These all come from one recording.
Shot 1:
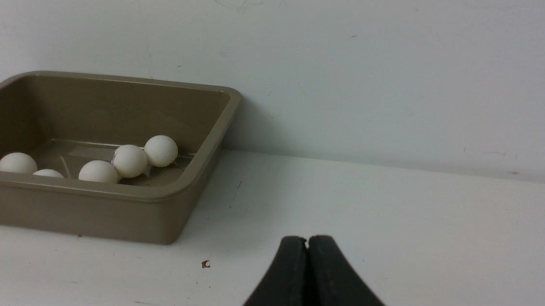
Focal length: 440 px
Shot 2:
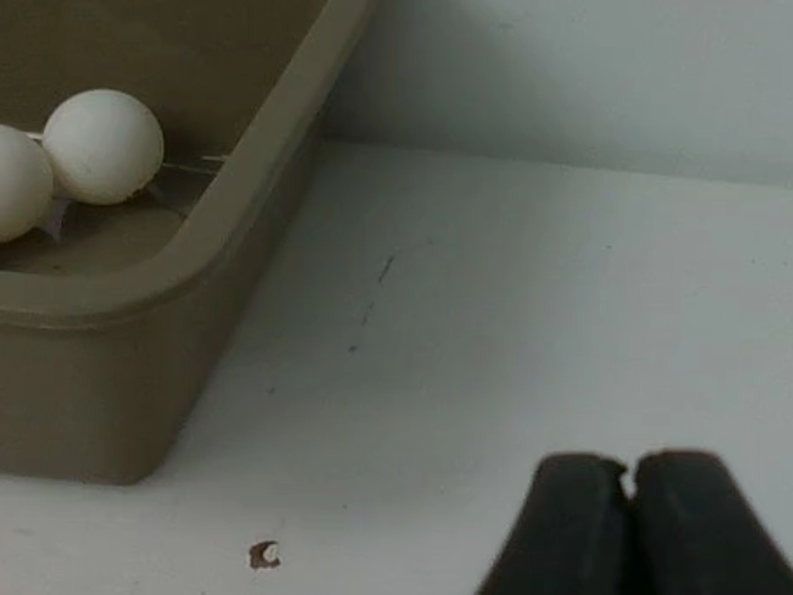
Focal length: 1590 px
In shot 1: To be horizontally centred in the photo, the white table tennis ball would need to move right.
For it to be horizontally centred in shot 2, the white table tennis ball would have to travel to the right.
